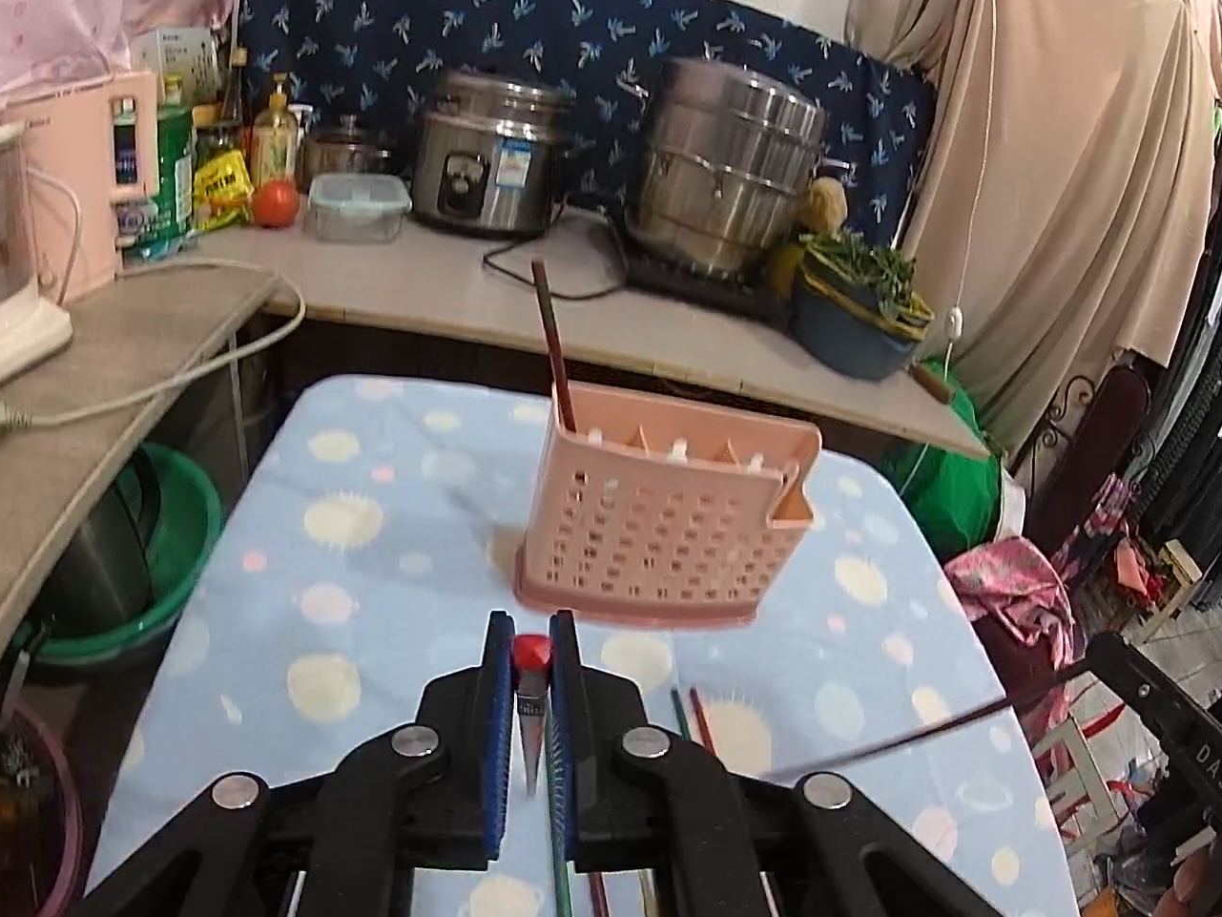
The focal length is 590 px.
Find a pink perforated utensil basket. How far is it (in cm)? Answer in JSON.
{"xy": [670, 511], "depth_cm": 33.9}
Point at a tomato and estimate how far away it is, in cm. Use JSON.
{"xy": [278, 201], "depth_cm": 75.3}
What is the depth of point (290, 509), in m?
0.42
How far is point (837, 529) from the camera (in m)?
0.53
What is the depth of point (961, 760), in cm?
32.7
